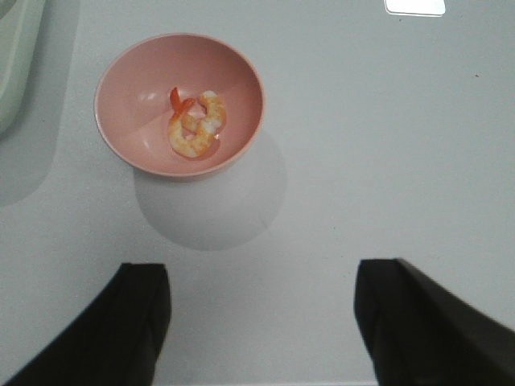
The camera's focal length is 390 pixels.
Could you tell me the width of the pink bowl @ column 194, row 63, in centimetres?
13.2 cm.
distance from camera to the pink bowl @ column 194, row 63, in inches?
14.2 in.
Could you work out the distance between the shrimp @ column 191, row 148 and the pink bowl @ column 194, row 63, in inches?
3.1 in.
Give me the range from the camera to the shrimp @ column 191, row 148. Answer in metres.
0.353 m.
